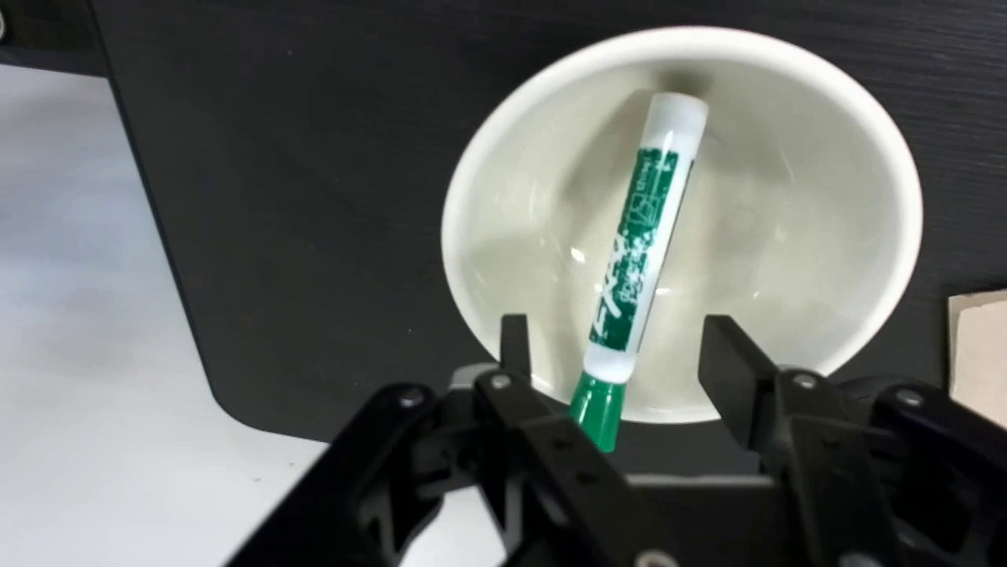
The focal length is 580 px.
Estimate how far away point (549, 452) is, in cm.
9.4
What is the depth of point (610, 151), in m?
0.190
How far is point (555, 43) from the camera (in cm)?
19.0
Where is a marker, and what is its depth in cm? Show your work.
Pixel: (676, 116)
Opposite edges: (608, 263), (658, 276)
Span in the image = √((658 − 608)² + (276 − 263)²) = 52 px
True span ≈ 1.5 cm
Distance from the camera = focal length × true span / span in the image = 580 × 1.5 / 52 = 16.7 cm
